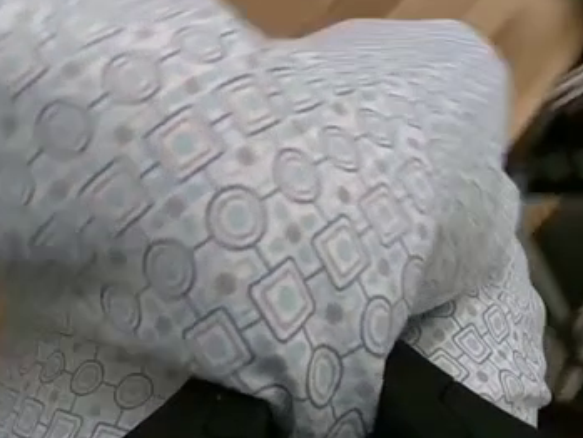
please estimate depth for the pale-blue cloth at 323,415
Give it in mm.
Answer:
About 73 mm.
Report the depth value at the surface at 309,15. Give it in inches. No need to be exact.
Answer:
About 17 in.
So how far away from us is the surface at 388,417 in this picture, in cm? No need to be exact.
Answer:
About 7 cm.
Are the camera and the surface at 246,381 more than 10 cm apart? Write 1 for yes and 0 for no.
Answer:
0
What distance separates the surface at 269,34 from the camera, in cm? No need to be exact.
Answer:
About 41 cm.
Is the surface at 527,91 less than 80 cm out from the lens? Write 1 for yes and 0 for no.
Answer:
1
